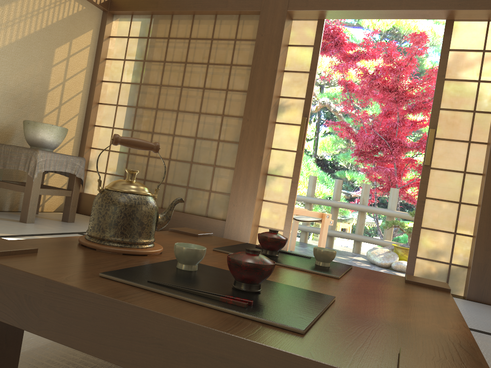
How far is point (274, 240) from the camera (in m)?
1.360
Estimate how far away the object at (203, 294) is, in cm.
77.4
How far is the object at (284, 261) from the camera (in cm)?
140.8
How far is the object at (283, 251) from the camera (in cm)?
151.2
